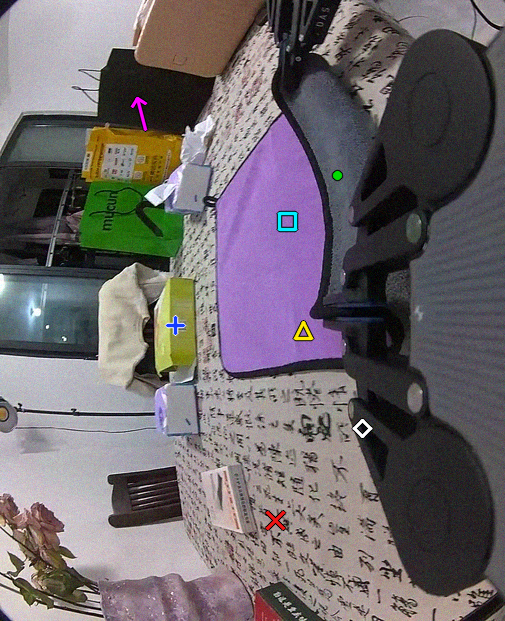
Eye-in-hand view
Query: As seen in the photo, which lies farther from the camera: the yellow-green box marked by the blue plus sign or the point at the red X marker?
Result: the yellow-green box marked by the blue plus sign
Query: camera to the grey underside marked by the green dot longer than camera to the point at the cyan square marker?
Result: no
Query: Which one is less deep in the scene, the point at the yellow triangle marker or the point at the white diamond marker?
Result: the point at the white diamond marker
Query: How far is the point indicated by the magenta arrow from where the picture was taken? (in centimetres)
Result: 61.1 centimeters
